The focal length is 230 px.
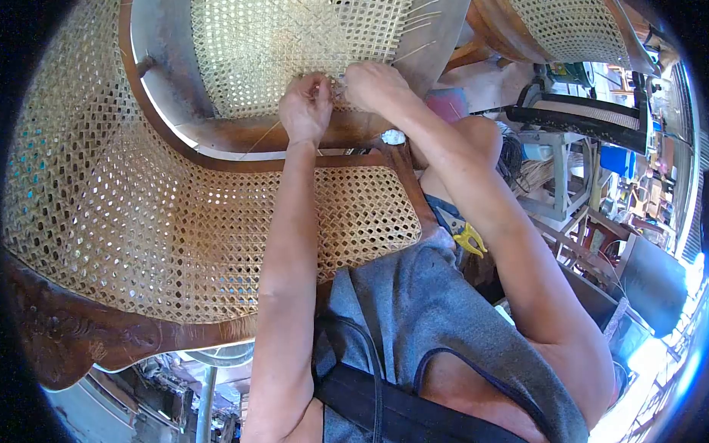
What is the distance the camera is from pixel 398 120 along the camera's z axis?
282 mm

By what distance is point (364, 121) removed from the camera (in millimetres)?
463

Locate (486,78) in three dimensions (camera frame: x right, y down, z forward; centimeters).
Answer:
(62.8, -68.6, 83.2)

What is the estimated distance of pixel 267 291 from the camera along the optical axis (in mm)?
265

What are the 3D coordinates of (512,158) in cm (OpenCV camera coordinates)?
(68.2, -27.5, 81.8)

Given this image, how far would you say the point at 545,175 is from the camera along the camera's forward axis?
99.8 centimetres

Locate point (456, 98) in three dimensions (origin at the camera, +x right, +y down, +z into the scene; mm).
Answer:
(437, -531, 837)

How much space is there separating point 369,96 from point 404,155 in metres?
0.240

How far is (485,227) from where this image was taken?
11.09 inches

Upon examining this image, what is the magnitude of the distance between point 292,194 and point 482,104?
3.278ft

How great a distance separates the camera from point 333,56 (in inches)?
12.34

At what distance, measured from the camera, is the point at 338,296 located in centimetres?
29.5

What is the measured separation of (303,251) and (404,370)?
18.9 cm

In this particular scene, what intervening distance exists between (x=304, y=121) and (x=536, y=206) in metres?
1.174

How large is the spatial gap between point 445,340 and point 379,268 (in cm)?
14.8

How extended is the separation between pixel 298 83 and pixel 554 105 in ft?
4.034

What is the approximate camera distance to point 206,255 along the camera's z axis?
304 millimetres

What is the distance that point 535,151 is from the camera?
0.833 meters
